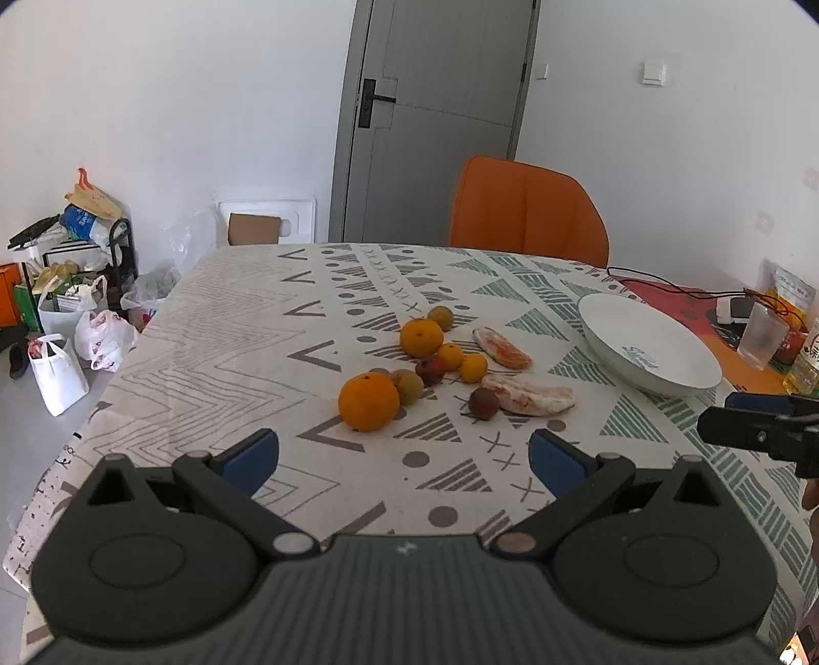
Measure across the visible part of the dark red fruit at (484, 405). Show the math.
Actual size ≈ 2.5 cm
Endpoints: (471, 392), (494, 415)
Apparent size = √((494 - 471)² + (415 - 392)²) = 33 px
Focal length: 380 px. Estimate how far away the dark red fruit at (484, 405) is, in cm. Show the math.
Depth = focal length · actual size / apparent size = 380 · 2.5 / 33 = 28.8 cm
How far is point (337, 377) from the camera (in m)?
0.305
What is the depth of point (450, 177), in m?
1.726
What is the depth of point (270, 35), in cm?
115.6
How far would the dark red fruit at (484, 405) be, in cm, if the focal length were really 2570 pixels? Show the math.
Depth = focal length · actual size / apparent size = 2570 · 2.5 / 33 = 194.7 cm
